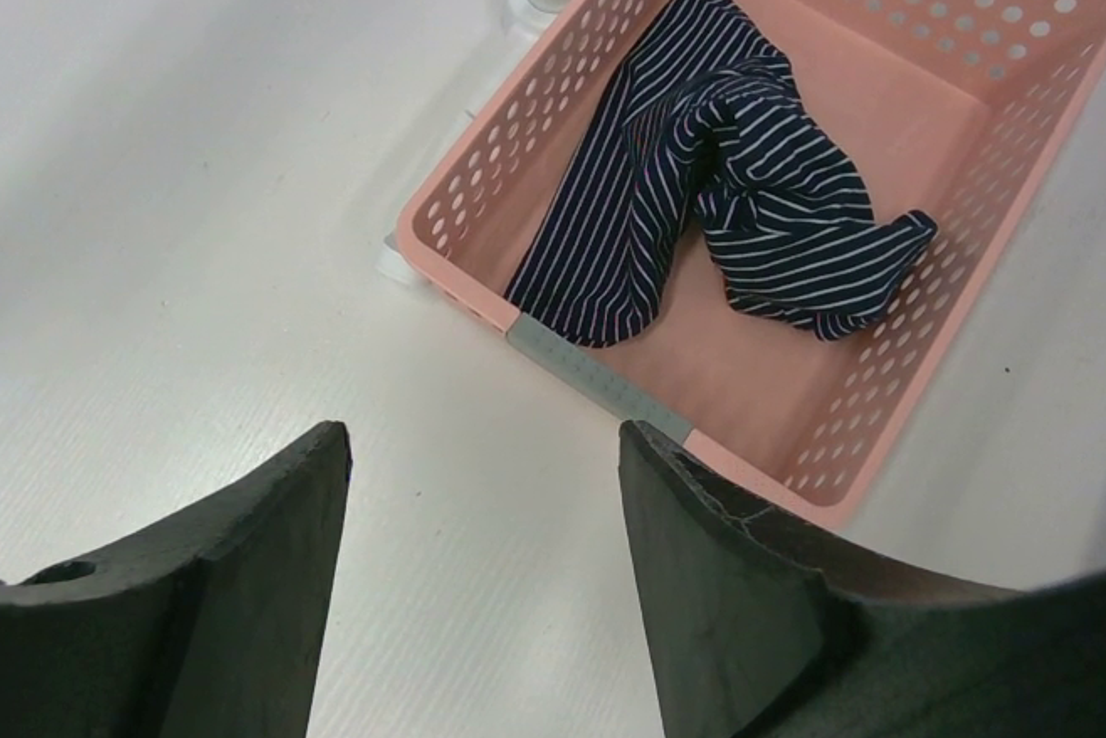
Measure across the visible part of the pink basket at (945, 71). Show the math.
Physical span ~ 20.7 cm
Edge pixels: (558, 20), (992, 267)
Apparent span = sqrt((992 - 558)**2 + (267 - 20)**2) = 499 px
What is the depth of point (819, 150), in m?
0.29
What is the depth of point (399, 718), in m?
0.33
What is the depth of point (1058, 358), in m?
0.36
